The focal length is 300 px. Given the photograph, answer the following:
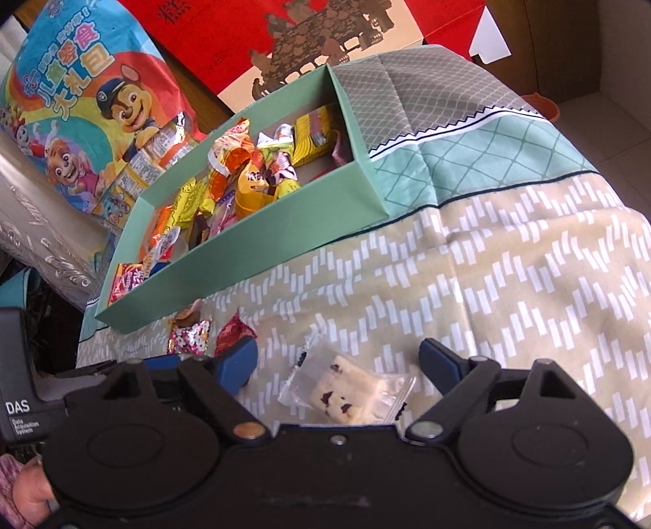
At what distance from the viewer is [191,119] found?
40.9 cm

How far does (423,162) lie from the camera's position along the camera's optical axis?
232mm

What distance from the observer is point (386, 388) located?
15.7cm

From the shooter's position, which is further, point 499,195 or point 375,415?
point 499,195

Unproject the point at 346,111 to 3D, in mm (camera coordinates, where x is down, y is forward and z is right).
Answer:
(-134, 235, 8)

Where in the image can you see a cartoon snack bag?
(81, 105)

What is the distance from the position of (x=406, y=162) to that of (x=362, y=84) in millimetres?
198

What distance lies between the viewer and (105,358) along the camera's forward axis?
0.354 m

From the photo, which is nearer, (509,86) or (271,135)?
(271,135)

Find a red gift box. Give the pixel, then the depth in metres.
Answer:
[326,36], 0.383 metres

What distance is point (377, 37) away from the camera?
391mm

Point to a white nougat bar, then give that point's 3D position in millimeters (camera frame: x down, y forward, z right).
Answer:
(350,393), at (69, 159, 8)

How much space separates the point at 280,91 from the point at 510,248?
338 mm

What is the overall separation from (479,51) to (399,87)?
33.1 centimetres

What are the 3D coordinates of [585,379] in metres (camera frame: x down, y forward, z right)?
(0.059, 0.112, 0.131)

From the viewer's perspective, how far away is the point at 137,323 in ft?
1.052

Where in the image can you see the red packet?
(232, 331)

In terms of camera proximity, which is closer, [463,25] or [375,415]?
[375,415]

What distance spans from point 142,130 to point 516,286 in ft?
1.775

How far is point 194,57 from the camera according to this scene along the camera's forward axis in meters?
0.365

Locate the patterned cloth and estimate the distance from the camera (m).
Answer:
(508,265), 0.162 m

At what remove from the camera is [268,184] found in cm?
28.1
